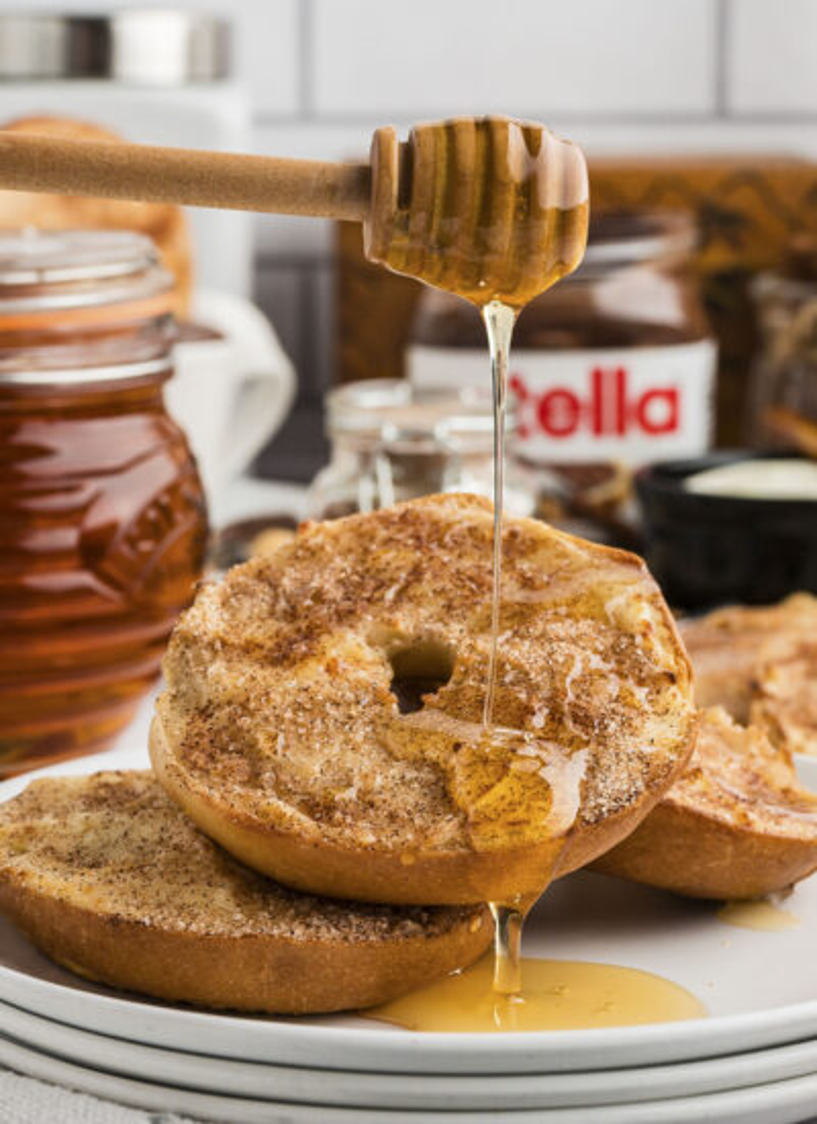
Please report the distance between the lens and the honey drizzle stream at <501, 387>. Looking through the camera, the honey drizzle stream at <501, 387> is about 500 mm away.
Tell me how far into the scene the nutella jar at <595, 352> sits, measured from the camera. The camera sees the nutella jar at <595, 352> at a depth of 835 mm.
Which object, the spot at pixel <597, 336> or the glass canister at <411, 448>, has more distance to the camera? Of the spot at pixel <597, 336> and the glass canister at <411, 448>, the camera is farther from the spot at pixel <597, 336>.
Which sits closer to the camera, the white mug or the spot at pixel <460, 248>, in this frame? In the depth comparison of the white mug and the spot at pixel <460, 248>, the closer one is the spot at pixel <460, 248>.
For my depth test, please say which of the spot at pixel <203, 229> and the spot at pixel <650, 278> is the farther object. Measured from the camera, the farther of the spot at pixel <203, 229> and the spot at pixel <650, 278> is the spot at pixel <203, 229>.
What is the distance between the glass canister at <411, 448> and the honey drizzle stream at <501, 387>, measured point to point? The glass canister at <411, 448> and the honey drizzle stream at <501, 387> sit about 205 mm from each other.
